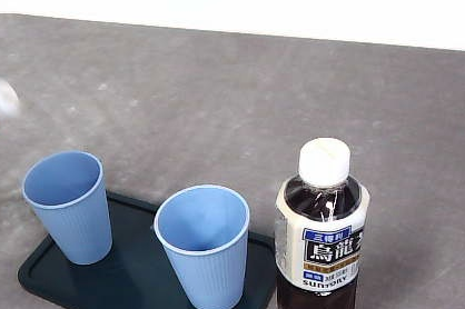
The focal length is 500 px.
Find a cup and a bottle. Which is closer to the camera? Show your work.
Cup: pixel (200, 227), depth ≈ 48.5 cm
Bottle: pixel (322, 202), depth ≈ 33.1 cm
Depths: 33.1 < 48.5
Closer: bottle
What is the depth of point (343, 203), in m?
0.33
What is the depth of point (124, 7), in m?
0.92
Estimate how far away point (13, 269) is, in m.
0.57
